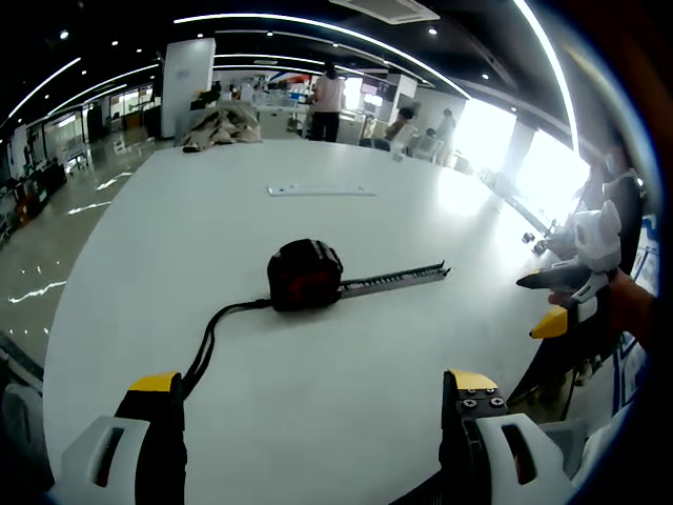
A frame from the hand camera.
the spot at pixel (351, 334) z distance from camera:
267 mm
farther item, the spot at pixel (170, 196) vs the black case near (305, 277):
the spot at pixel (170, 196)
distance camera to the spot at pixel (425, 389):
221 mm
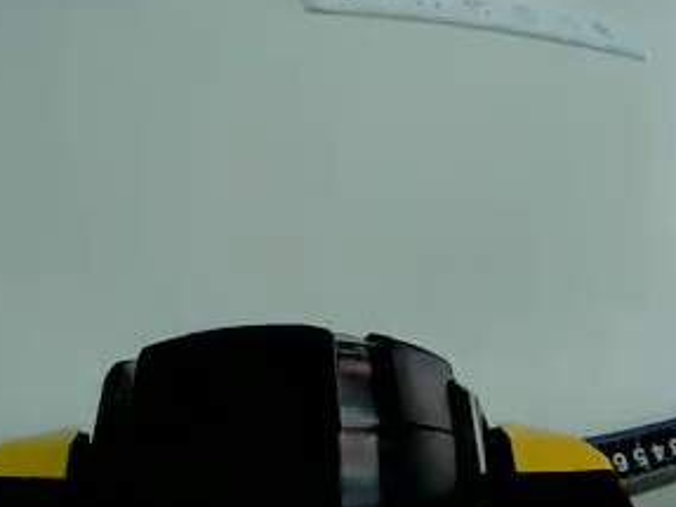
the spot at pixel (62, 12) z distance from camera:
283 mm
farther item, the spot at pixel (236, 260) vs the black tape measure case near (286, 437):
the spot at pixel (236, 260)
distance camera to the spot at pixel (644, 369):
181 mm
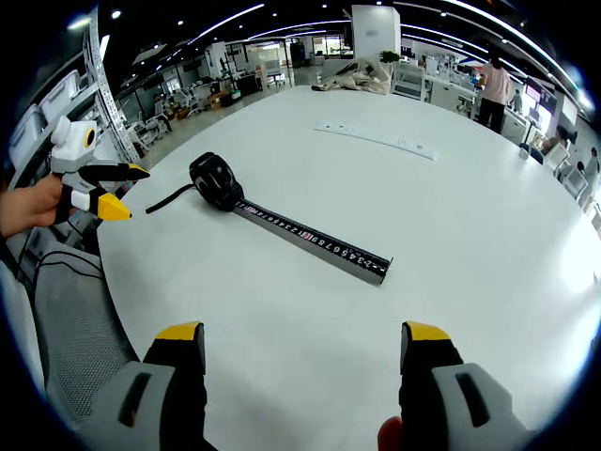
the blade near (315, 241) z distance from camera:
234 mm
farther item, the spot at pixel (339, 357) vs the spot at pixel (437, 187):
the spot at pixel (437, 187)
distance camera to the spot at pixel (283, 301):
203 mm
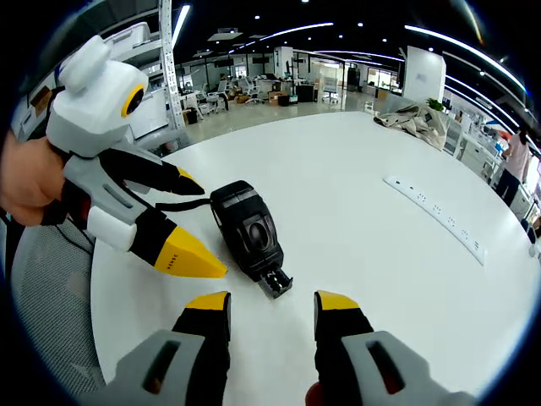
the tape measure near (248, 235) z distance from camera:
148 mm
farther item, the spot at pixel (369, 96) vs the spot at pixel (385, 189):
the spot at pixel (369, 96)
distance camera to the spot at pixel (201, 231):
239 mm
